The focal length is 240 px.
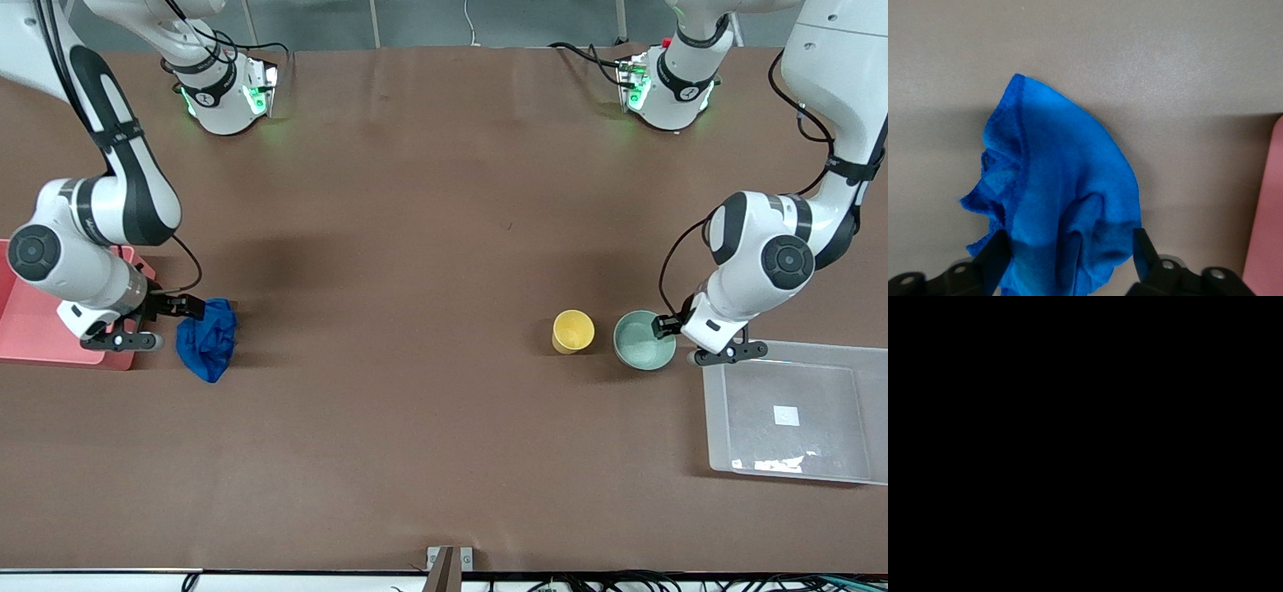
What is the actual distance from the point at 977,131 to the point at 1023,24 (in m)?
0.079

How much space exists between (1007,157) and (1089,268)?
0.088m

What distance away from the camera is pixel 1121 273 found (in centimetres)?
19.0

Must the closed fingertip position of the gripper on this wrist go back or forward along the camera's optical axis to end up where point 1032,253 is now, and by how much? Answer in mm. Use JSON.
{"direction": "back", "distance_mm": 36}

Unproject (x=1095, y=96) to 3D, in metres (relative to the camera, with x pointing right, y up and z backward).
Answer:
(0.006, 0.035, -0.164)

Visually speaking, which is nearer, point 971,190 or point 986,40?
point 986,40

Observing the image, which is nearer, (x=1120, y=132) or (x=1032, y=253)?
(x=1032, y=253)

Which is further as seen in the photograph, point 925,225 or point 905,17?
point 925,225

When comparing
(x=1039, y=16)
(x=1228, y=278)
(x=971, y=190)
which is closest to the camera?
(x=1228, y=278)

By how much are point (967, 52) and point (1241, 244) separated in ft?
0.808

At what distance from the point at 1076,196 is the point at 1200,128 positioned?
0.322 feet

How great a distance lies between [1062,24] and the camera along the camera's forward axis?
6.08 inches

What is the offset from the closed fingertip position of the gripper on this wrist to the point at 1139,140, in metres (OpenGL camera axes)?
(0.048, 0.066, -0.005)

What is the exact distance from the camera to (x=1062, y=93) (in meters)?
0.163

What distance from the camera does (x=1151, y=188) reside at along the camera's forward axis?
176 millimetres

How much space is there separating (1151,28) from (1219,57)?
49 mm

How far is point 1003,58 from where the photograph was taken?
159 mm

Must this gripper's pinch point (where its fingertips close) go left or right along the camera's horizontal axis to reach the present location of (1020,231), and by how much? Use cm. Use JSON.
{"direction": "left", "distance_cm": 2.5}

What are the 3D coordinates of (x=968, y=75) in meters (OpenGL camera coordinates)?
(-0.081, 0.050, -0.162)

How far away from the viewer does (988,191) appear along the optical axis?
0.147 meters

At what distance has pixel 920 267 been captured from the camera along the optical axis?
7.54 inches

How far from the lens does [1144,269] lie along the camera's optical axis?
122 mm

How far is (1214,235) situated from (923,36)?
25.3cm

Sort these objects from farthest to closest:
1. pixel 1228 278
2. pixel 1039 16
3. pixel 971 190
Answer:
pixel 971 190
pixel 1039 16
pixel 1228 278

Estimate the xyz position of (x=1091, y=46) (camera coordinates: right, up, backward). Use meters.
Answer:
(0.003, 0.068, -0.157)

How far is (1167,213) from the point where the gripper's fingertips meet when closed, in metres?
0.074

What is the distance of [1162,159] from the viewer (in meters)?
0.172
